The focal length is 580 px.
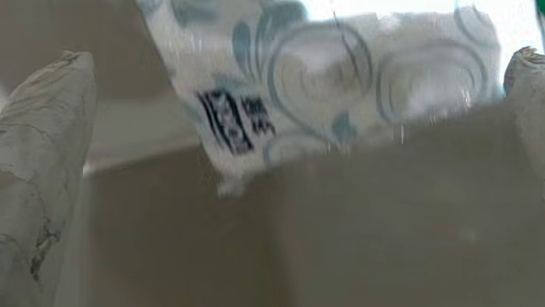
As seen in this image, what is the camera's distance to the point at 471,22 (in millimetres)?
153

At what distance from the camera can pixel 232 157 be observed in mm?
165

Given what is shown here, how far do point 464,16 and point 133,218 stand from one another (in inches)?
6.80

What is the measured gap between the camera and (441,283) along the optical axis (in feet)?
0.685

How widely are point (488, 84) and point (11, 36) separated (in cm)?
19.8

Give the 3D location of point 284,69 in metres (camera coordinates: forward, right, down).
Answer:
(0.159, 0.003, -0.024)

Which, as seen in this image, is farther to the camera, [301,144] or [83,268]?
[83,268]

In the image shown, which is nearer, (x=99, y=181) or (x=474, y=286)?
(x=474, y=286)

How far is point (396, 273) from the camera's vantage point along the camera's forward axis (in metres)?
0.216

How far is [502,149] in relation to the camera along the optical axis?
0.807ft

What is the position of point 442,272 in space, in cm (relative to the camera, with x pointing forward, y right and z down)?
(21.1, 6.1, 4.2)

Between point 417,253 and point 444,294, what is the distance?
0.74 inches

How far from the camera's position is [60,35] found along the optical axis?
9.74 inches

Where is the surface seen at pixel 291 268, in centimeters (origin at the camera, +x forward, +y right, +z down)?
(22.7, 0.7, 4.4)

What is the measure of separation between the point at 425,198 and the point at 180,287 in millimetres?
104

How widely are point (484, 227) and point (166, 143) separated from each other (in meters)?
0.151

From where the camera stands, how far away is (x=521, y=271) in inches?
8.04

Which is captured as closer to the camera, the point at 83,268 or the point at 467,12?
the point at 467,12

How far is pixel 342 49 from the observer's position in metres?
0.157

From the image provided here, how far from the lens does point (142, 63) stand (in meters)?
0.259

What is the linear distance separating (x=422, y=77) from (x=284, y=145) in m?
0.043
